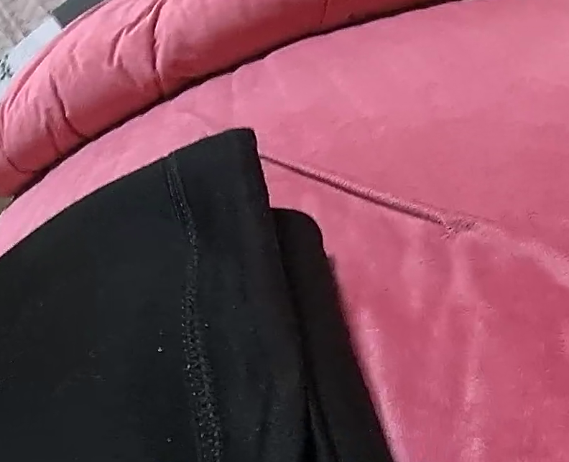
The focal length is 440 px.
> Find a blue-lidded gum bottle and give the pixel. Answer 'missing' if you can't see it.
missing
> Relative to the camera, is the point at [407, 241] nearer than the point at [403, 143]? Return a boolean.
true
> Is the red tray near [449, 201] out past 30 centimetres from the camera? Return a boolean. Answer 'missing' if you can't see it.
missing
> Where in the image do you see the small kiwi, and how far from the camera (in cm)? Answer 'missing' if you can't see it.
missing
